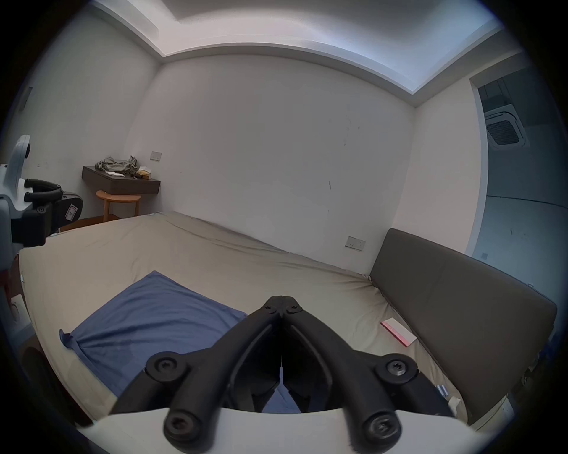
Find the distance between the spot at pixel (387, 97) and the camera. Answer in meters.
Roughly 1.139 m.
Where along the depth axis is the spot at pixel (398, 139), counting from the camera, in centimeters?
Roughly 121.1 cm.
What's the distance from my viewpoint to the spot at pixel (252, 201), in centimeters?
Roughly 139.4 cm.
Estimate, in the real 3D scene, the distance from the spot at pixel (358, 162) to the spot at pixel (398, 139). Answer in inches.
Roughly 21.3 in.
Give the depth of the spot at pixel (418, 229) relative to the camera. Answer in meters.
Roughly 0.980 m.
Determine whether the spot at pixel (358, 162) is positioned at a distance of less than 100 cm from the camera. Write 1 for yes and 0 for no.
0
